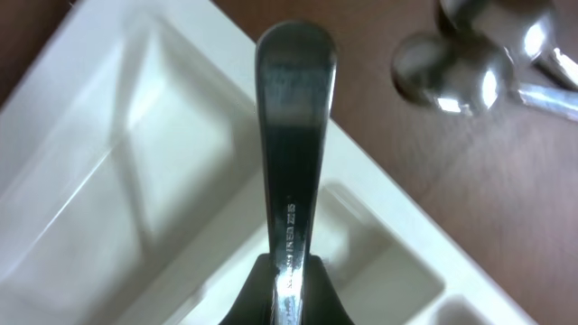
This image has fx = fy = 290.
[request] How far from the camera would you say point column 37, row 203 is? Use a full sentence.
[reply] The distance between the lens and point column 37, row 203 is 6.6 inches.
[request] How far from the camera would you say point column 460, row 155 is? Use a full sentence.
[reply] The distance between the lens and point column 460, row 155 is 7.6 inches.
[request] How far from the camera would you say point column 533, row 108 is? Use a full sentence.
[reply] The distance between the lens and point column 533, row 108 is 7.4 inches.
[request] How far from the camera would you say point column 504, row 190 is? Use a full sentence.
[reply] The distance between the lens and point column 504, row 190 is 7.9 inches.
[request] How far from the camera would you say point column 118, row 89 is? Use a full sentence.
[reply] The distance between the lens and point column 118, row 89 is 5.5 inches.
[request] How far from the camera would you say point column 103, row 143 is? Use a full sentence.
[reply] The distance between the lens and point column 103, row 143 is 6.7 inches.
